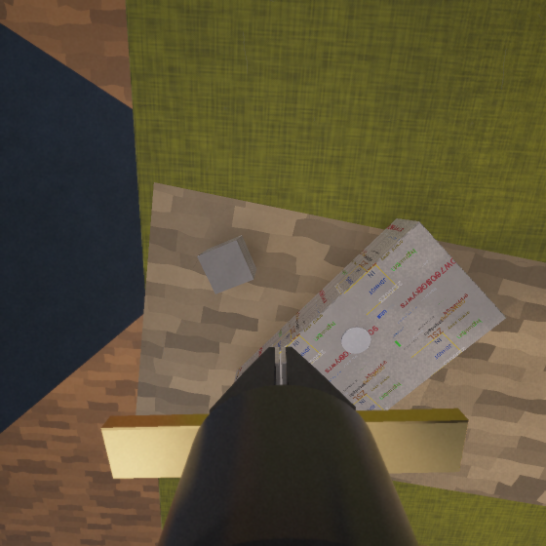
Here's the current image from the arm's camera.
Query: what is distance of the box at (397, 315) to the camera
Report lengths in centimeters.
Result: roughly 20.0 cm
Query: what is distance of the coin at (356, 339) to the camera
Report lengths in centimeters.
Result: roughly 20.4 cm
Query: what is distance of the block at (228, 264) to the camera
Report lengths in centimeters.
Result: roughly 19.7 cm
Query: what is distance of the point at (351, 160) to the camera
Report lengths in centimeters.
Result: roughly 20.8 cm
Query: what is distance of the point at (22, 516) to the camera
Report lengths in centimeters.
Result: roughly 154.6 cm
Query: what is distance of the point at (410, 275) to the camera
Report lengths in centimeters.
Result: roughly 19.2 cm
